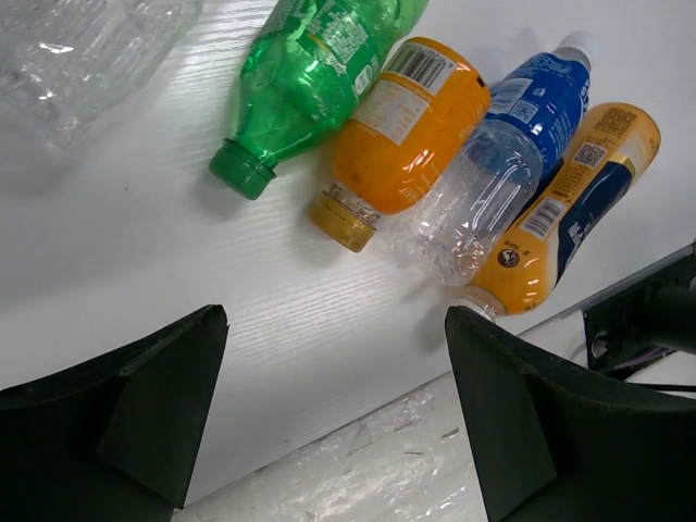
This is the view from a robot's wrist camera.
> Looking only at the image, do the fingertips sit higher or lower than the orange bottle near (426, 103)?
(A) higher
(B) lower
B
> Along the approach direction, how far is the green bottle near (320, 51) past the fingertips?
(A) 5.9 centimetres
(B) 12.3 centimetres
B
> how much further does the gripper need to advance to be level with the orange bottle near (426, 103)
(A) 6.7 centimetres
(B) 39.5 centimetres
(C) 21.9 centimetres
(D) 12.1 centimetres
D
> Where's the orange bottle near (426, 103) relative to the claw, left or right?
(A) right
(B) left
A
